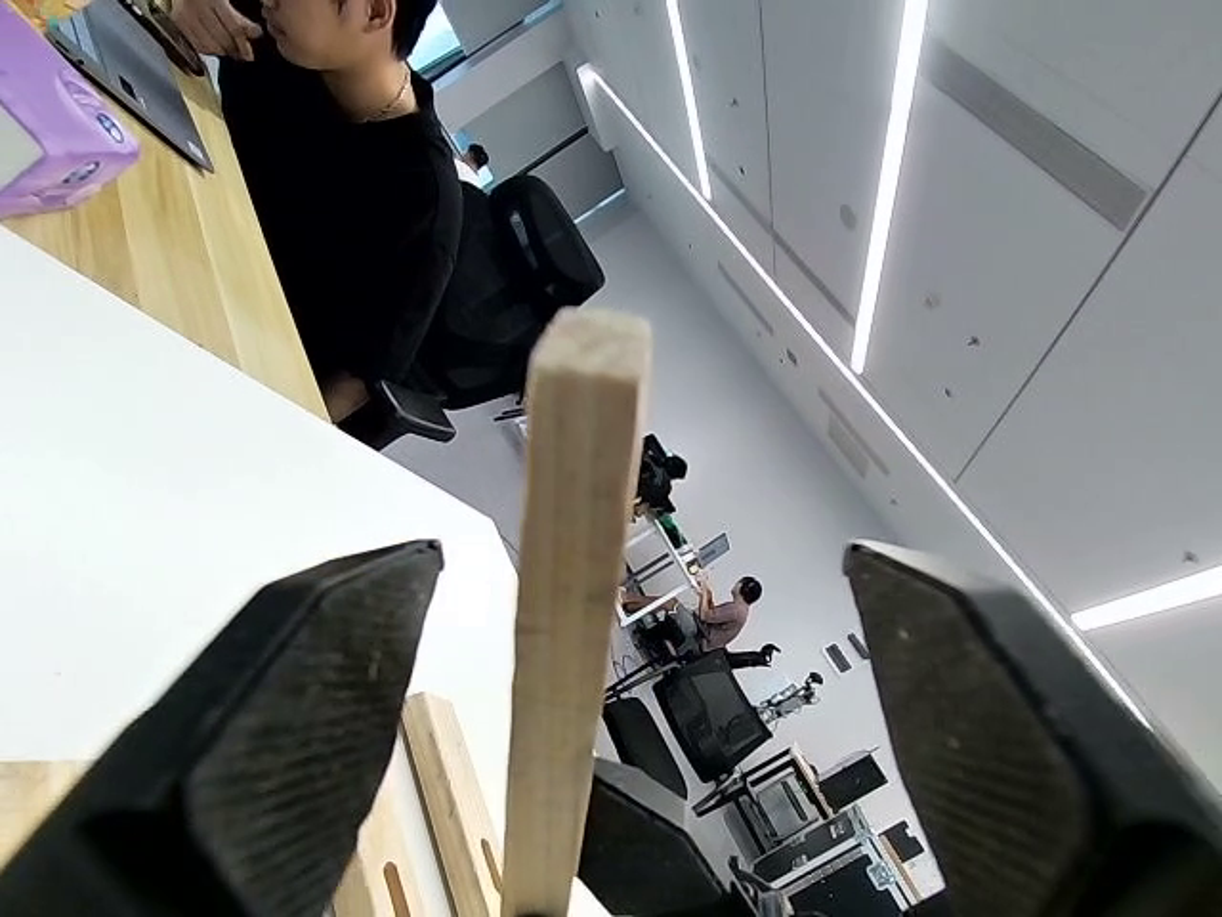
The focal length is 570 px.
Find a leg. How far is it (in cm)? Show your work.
Location: (573, 574)
Endpoints: (519, 610), (616, 619)
Apparent size = √((616 − 519)² + (619 − 610)²) = 97 px
Real size ≈ 1.3 cm
Distance from the camera = focal length × real size / apparent size = 570 × 1.3 / 97 = 7.6 cm
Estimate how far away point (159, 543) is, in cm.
29.4
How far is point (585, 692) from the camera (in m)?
0.080
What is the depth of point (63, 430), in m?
0.278
